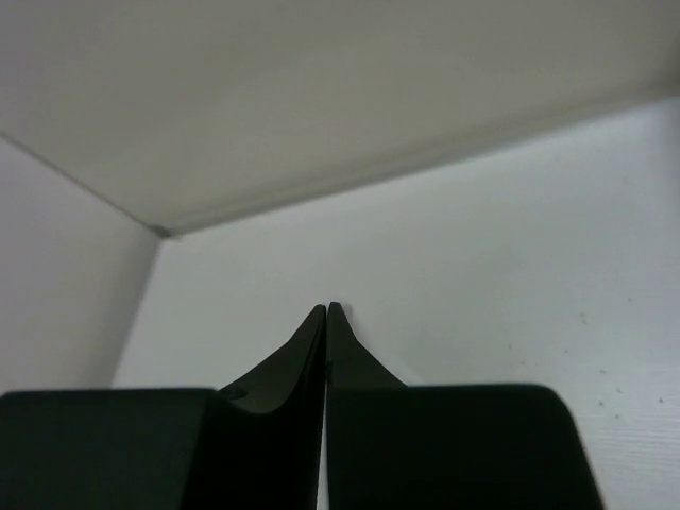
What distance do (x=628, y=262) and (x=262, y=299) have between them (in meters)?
0.493

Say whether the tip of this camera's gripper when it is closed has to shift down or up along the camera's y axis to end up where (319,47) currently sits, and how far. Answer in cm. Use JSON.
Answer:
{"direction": "up", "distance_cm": 26.6}

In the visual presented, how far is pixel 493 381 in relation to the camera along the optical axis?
0.436 meters

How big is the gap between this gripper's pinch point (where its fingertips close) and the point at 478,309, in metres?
0.374

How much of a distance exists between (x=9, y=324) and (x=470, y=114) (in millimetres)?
794

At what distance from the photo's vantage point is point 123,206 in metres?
0.868

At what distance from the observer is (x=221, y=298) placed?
28.70 inches

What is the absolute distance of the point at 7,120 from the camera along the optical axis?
67.2cm

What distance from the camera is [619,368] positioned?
1.268ft

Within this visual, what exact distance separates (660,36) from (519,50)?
0.138 meters

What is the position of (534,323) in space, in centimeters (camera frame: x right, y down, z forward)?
(20.6, 6.9, 44.4)

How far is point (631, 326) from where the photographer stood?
1.302ft

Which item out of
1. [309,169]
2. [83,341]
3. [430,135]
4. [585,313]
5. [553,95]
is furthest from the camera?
[83,341]

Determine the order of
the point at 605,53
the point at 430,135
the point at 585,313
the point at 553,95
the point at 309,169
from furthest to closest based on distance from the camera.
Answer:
the point at 309,169 → the point at 430,135 → the point at 553,95 → the point at 605,53 → the point at 585,313

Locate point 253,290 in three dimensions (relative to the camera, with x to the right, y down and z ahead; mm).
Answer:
(-147, 53, 695)

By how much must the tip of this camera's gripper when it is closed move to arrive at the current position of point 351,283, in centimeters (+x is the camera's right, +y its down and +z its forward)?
(1.8, 1.5, 44.8)

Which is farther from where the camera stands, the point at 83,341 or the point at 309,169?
the point at 83,341

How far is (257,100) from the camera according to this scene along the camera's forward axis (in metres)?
0.568

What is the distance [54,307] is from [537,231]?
80.7cm

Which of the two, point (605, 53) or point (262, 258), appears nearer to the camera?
point (605, 53)

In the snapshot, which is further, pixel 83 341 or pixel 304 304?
pixel 83 341

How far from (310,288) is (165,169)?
1.146ft

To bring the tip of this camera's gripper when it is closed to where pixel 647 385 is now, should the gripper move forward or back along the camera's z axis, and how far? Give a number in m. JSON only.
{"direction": "forward", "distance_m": 0.221}

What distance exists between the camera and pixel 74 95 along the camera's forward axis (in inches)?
23.59

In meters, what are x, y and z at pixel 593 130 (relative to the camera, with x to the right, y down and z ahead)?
(0.314, -0.161, 0.516)

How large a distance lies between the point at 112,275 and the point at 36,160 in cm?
25.2

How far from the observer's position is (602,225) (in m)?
0.456
